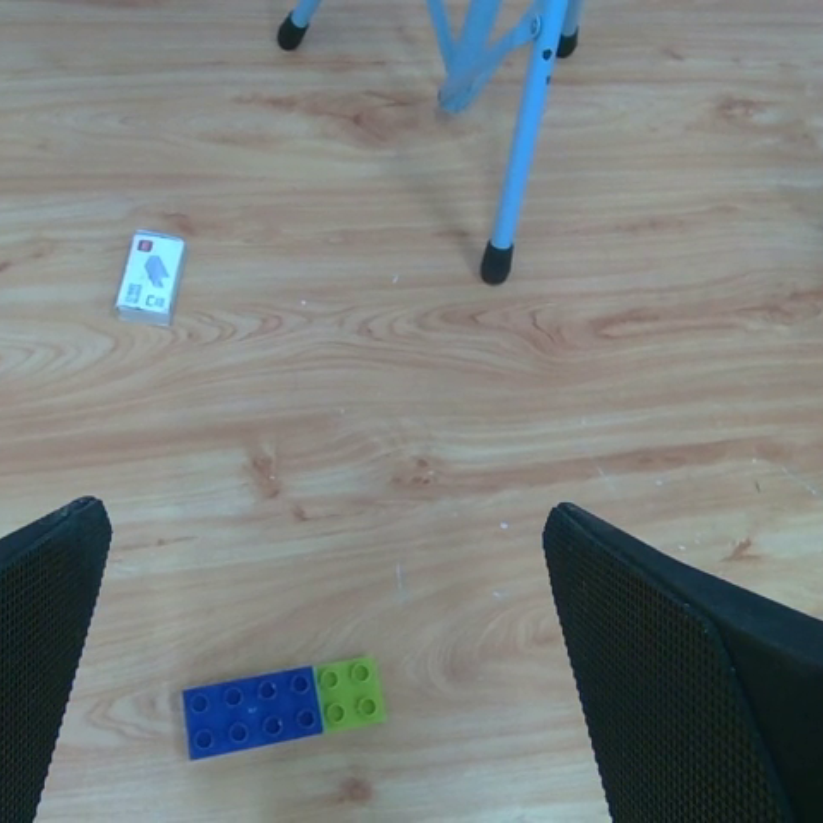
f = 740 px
> Estimate the distance that separates the tripod near column 515, row 172 and the studded brick near column 285, row 707. Use centimetres. Return JSON.
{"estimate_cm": 32.5}
> What gripper opening do I need for the studded brick near column 285, row 707 in centimetres? Return JSON.
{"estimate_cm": 3.2}
> What's the distance from my viewpoint to the tripod near column 515, row 172 in centimetres? Return JSON.
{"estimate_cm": 43.9}
> How long is the studded brick near column 285, row 707 please in centimetres? Return JSON.
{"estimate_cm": 6.3}
> Okay, the small white card near column 151, row 276 versus the studded brick near column 285, row 707: which one's closer to the camera? Return JSON.
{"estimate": "studded brick"}
